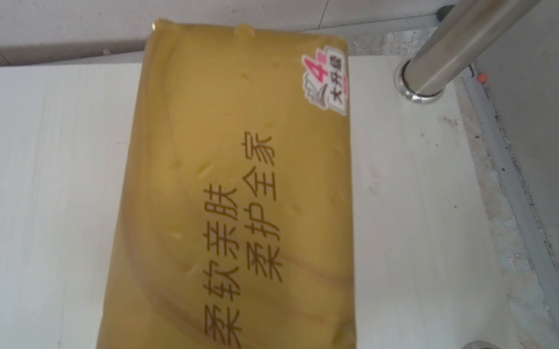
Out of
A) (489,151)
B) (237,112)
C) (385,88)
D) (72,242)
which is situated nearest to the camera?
(237,112)

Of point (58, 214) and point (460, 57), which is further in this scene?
point (460, 57)

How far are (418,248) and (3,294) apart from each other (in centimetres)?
22.7

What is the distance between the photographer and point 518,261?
0.265 m

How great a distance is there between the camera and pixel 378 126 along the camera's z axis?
20.6 centimetres

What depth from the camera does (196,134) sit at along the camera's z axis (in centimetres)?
9.5

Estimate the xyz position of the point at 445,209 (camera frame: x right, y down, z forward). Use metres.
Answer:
(0.092, 0.020, 0.195)

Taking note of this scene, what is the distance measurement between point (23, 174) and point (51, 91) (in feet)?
0.175

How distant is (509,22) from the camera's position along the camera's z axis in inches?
6.55

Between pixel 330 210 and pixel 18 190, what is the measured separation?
17.4 centimetres

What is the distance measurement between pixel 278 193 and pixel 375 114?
133mm

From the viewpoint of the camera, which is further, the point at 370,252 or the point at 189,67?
the point at 370,252

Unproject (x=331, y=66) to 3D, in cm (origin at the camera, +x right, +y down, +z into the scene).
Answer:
(1.7, -3.5, 11.5)

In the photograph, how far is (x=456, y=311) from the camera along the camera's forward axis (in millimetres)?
176

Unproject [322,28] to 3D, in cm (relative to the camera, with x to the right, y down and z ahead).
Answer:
(3.8, -13.2, 32.2)

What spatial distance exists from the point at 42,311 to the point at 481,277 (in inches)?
9.29

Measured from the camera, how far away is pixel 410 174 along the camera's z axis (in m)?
0.199

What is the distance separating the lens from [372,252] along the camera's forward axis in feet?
0.584

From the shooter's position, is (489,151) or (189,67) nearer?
(189,67)

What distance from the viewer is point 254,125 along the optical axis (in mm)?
101

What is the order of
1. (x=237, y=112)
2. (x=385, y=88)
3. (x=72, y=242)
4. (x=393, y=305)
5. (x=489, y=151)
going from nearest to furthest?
(x=237, y=112) < (x=72, y=242) < (x=393, y=305) < (x=385, y=88) < (x=489, y=151)

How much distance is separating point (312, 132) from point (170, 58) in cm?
5.4

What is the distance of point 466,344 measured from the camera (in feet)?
0.563
